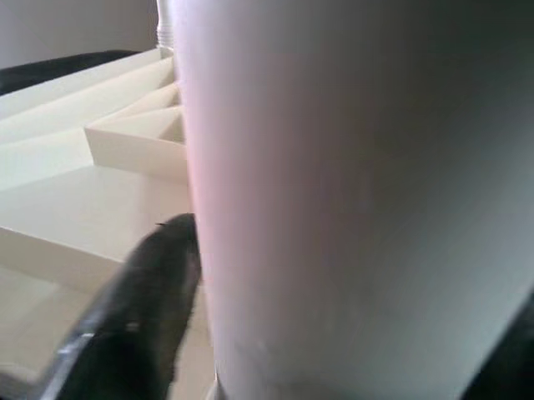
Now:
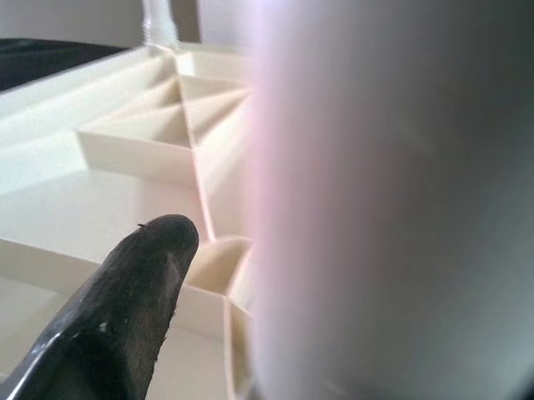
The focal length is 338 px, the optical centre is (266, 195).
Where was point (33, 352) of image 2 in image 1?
on the gripper
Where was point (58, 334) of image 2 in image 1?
on the gripper
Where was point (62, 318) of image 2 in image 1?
on the gripper
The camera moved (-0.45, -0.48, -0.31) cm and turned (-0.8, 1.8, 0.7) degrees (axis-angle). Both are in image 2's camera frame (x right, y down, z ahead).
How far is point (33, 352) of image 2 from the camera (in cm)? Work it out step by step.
In image 1: it moves with the camera, so can't triangulate
Depth by eye ≈ 5.5 cm
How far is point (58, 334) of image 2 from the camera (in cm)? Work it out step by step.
In image 1: it moves with the camera, so can't triangulate
Depth by eye ≈ 5.5 cm
